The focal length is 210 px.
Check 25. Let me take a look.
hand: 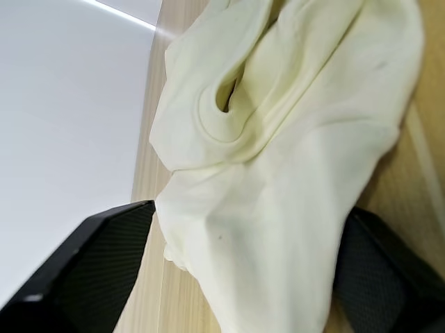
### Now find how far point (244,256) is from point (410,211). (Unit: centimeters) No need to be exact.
6 centimeters

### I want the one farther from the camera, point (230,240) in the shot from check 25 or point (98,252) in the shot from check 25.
point (230,240) in the shot from check 25

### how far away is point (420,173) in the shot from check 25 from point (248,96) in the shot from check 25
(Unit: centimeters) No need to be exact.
8 centimeters

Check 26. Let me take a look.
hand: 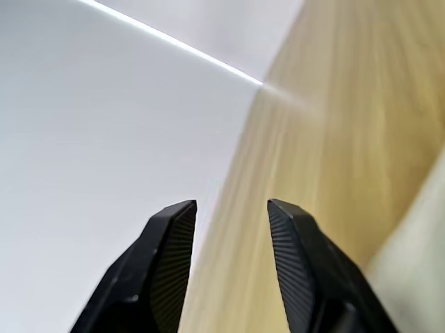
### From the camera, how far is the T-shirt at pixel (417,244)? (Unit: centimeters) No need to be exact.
12 centimeters

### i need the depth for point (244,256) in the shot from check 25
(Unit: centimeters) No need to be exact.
8 centimeters

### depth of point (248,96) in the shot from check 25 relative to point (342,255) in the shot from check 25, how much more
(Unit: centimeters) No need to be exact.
4 centimeters

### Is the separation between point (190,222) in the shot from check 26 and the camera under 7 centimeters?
no

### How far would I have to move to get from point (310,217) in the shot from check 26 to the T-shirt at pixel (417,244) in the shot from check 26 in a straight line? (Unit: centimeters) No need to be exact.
10 centimeters

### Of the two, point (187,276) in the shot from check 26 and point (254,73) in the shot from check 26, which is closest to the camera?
point (187,276) in the shot from check 26

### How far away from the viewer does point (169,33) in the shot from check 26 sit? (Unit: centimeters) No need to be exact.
73 centimeters

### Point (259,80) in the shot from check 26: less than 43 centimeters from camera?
no

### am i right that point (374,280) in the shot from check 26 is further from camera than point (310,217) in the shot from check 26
yes

